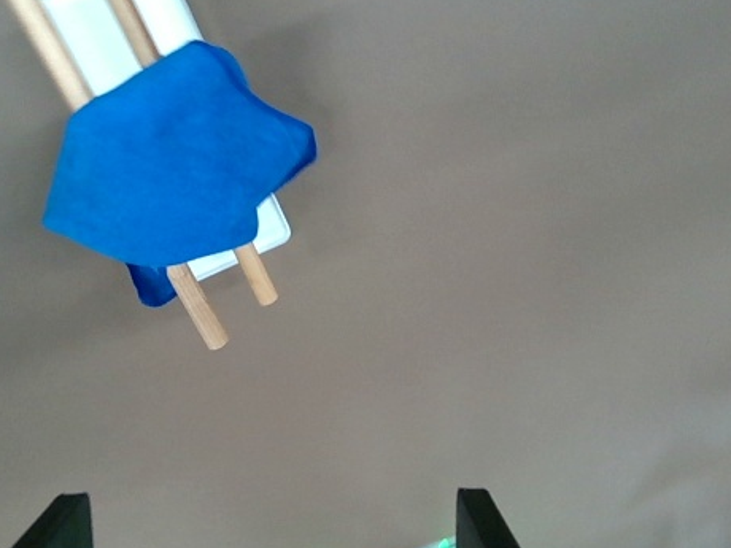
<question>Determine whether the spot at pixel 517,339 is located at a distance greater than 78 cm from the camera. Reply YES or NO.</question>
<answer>NO</answer>
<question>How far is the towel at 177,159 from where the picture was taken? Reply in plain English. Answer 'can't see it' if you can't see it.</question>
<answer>It's about 34.7 cm away.</answer>
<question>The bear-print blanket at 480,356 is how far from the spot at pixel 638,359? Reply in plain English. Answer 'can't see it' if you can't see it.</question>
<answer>can't see it</answer>
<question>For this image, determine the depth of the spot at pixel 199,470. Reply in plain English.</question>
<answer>It's about 59.3 cm away.</answer>
